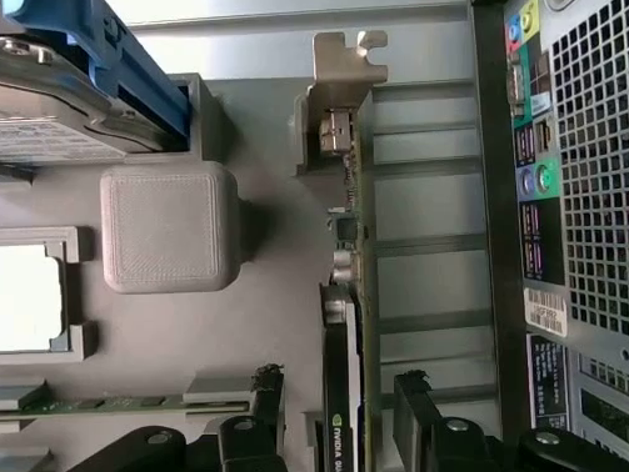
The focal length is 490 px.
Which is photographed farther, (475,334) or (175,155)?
(475,334)

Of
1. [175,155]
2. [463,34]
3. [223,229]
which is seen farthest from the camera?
[463,34]

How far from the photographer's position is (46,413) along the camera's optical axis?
8.56 inches

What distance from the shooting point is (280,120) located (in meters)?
0.248

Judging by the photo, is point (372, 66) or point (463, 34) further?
point (463, 34)

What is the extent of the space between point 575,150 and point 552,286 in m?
0.060

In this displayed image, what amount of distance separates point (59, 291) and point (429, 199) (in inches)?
7.32

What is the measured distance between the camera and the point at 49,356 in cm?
23.2

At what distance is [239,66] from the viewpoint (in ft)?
0.824

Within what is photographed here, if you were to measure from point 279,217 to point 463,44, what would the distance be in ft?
0.424

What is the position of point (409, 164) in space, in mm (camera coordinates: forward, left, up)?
(253, -49, 37)

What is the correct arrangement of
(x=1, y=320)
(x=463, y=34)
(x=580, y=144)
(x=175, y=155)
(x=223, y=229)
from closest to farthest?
(x=223, y=229) < (x=580, y=144) < (x=175, y=155) < (x=1, y=320) < (x=463, y=34)

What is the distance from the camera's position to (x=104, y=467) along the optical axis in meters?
0.088

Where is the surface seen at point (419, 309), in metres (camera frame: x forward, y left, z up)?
(0.254, -0.054, -0.038)

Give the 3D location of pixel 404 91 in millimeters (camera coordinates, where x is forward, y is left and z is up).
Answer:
(252, -46, 74)

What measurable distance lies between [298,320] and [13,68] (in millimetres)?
173

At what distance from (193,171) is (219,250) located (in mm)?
18

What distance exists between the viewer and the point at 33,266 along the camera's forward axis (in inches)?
9.02

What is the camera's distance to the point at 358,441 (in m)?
0.174

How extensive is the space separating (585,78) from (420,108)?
87 mm

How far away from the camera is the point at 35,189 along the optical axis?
24.3 centimetres

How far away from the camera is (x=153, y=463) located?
0.092 meters
